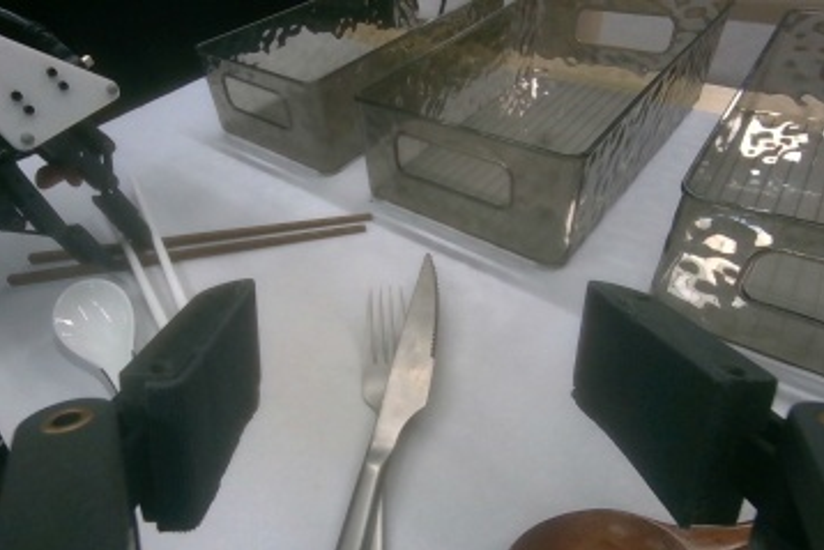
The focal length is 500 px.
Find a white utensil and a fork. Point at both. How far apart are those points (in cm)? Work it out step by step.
White utensil: pixel (93, 304), depth ≈ 29.8 cm
Fork: pixel (385, 304), depth ≈ 29.2 cm
Offset across the image ≈ 17.4 cm
Depth offset = 29.8 − 29.2 = 0.6 cm
Distance = √(offset across the image² + depth offset²) = √(17.4² + 0.6²) = 17.4 cm
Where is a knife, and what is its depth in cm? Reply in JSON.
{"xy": [410, 371], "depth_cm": 23.6}
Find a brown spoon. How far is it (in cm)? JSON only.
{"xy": [588, 530], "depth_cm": 17.5}
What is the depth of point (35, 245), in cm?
37.7
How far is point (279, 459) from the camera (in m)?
0.230
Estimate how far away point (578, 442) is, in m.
0.218
